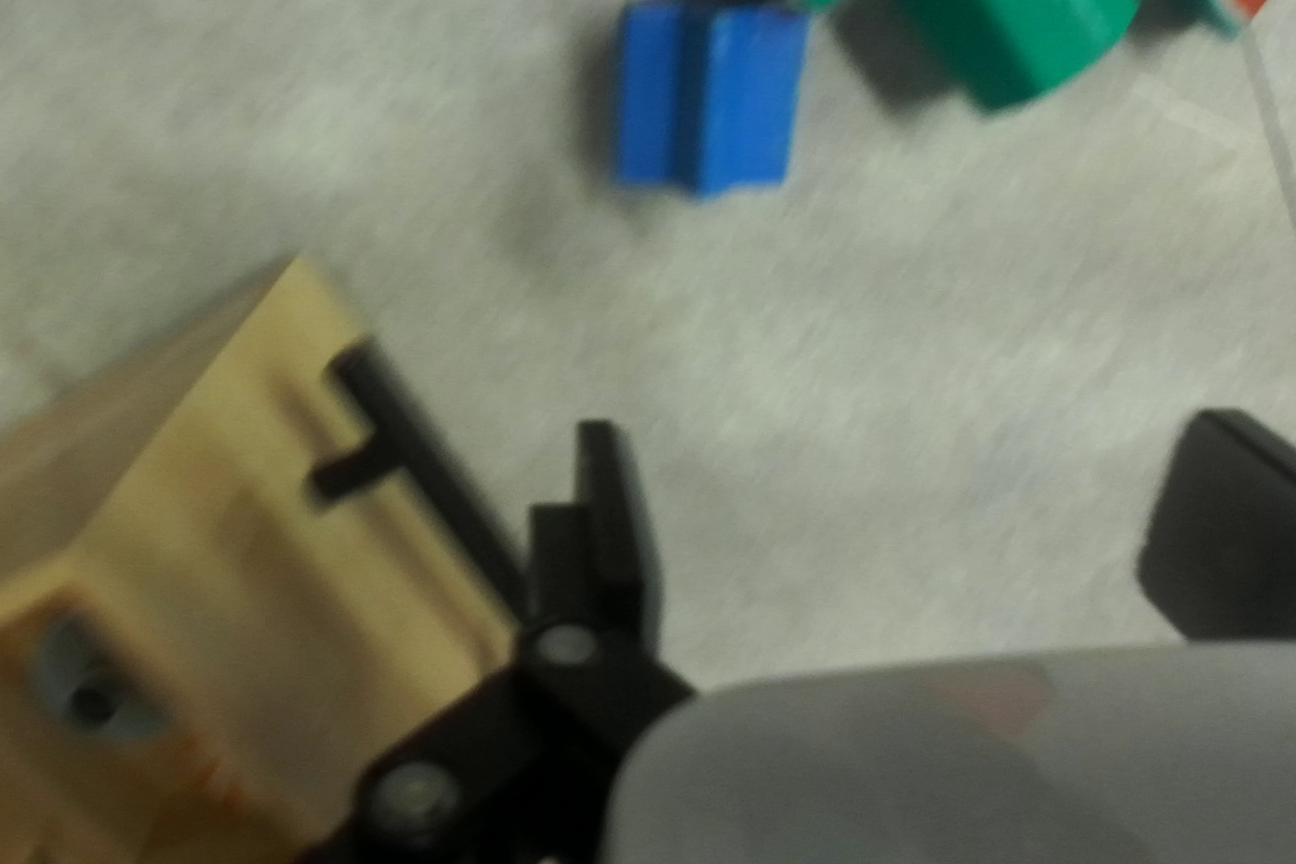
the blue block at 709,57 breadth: 0.043 m
